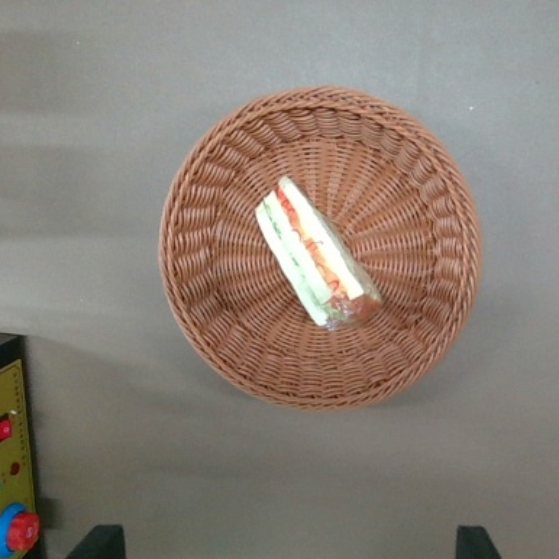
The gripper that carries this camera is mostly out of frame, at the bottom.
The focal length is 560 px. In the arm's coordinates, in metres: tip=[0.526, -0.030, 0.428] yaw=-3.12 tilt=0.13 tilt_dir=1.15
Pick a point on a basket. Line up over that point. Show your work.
Basket: pixel (364, 160)
Going straight down, the gripper lands at: (340, 314)
Gap right in the picture ≈ 0.018 m
Gap up in the picture ≈ 0.123 m
Picture right, in the arm's axes = (cos(yaw), sin(yaw)) = (cos(-3.12), sin(-3.12)) = (-1.000, -0.022)
Picture up, in the arm's axes = (-sin(yaw), cos(yaw)) = (0.022, -1.000)
Move = gap right * picture right + gap up * picture up = 0.018 * (-1.000, -0.022) + 0.123 * (0.022, -1.000) = (-0.015, -0.123) m
New position = tip + move = (0.526, -0.030) + (-0.015, -0.123) = (0.511, -0.153) m
Distance to move = sqrt((-0.015)^2 + (-0.123)^2) = 0.124 m
Lined up before moving (within 0.02 m)? 0.124 >= 0.02, so no
